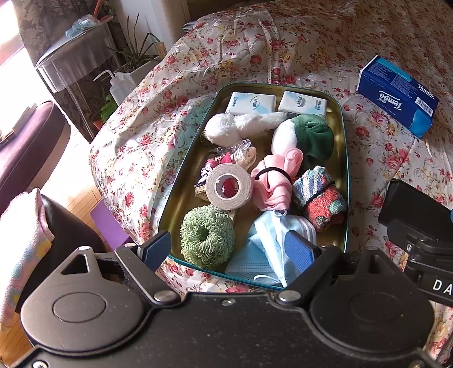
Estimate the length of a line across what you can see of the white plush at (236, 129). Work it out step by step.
True size ~ 8.8 cm
Edge pixels: (204, 130), (272, 129)
Apparent size = sqrt((272 - 204)**2 + (130 - 129)**2) = 68 px
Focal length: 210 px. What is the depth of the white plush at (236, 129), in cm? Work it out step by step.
Depth = focal length * true size / apparent size = 210 * 8.8 / 68 = 27.2 cm
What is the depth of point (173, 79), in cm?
40.1
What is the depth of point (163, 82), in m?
0.41
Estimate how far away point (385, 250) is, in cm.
21.0
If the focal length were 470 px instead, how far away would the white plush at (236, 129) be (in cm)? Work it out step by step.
Depth = focal length * true size / apparent size = 470 * 8.8 / 68 = 60.8 cm
